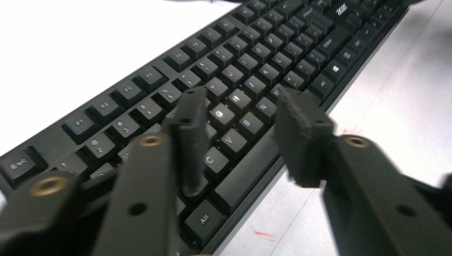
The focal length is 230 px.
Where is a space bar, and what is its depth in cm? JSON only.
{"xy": [235, 188], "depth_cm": 14.1}
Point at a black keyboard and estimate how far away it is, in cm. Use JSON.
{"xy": [300, 45], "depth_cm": 20.8}
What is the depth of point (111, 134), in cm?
14.9
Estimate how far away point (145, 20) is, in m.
0.229
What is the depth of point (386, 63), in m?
0.238
